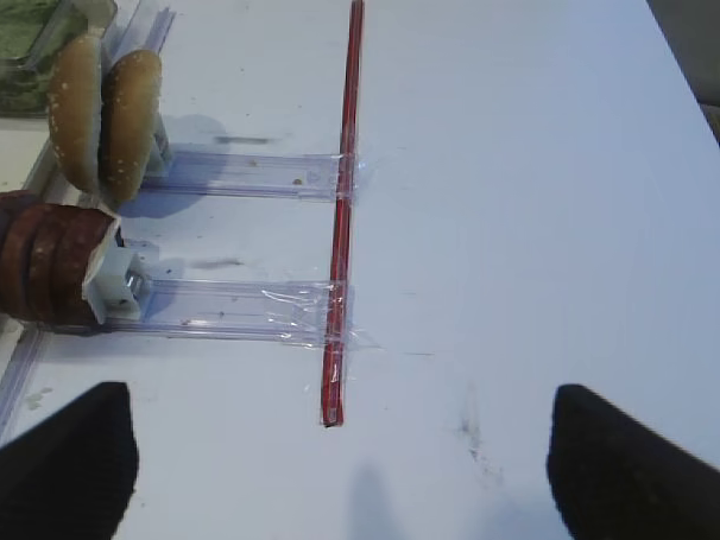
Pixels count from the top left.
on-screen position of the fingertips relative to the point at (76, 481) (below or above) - above
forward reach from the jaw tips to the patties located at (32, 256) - 0.167 metres
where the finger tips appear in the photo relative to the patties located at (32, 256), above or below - below
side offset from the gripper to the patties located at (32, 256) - left by 0.149 metres
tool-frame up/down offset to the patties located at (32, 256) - down by 0.025 metres
